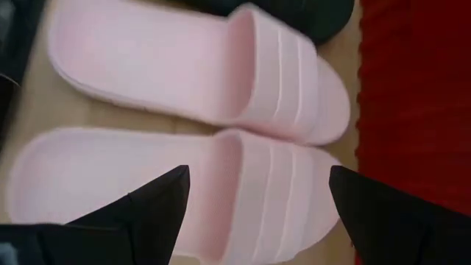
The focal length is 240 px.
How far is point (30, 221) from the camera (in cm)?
14.7
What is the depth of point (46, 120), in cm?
16.9
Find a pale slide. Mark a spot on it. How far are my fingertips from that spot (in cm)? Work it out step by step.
Where the fingertips would meet: at (259, 174), depth ~ 10.9 cm
Pale slide: at (232, 72), depth ~ 19.2 cm
Forward = object depth - fingertip depth = 19.2 - 10.9 = 8.3 cm
Right of the fingertips ~ -1.3 cm
Down from the fingertips ~ -6.8 cm
Total distance = sqrt(forward**2 + right**2 + down**2) = sqrt(8.3**2 + (-1.3)**2 + (-6.8)**2) = 10.8 cm
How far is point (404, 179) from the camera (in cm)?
21.8
